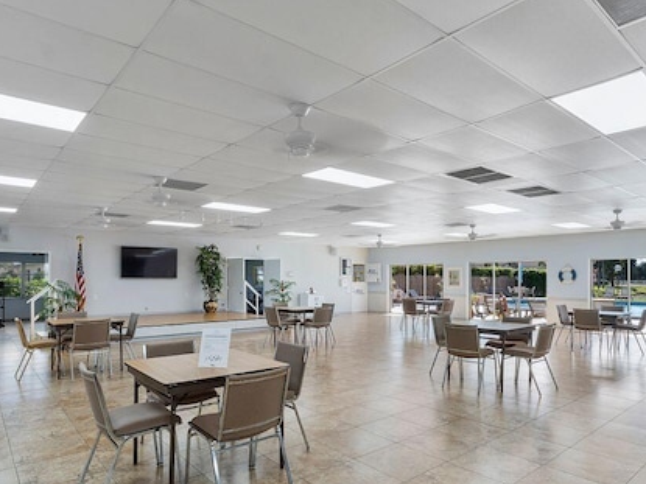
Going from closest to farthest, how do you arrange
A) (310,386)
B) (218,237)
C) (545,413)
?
(545,413)
(310,386)
(218,237)

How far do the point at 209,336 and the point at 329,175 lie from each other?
2.89 meters

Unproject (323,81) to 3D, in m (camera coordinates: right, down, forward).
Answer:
(0.01, -1.03, 3.01)

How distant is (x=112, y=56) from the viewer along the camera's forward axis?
9.00 ft

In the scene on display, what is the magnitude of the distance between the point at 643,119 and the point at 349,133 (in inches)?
93.1

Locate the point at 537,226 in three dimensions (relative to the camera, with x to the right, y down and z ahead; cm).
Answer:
(519, -35, 1067)

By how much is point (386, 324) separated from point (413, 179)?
817 cm

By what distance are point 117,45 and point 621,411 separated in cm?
546

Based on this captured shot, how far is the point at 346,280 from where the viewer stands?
17.2m

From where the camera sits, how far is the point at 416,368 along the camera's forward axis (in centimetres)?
678

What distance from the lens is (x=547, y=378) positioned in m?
5.97

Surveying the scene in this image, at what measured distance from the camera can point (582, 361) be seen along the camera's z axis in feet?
23.9

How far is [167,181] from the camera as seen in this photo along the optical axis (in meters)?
6.06

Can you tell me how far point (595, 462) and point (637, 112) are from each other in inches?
106

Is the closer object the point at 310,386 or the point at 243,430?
the point at 243,430

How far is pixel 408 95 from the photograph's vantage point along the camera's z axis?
10.6 ft

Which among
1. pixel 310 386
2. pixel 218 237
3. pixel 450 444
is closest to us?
pixel 450 444

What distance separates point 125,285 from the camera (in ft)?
40.5

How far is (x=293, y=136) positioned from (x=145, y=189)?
389cm

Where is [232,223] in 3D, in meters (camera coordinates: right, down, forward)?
(-2.02, -0.39, 10.30)

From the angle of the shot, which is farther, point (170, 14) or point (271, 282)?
point (271, 282)

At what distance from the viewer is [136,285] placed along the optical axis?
1250 centimetres

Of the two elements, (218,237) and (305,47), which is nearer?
(305,47)
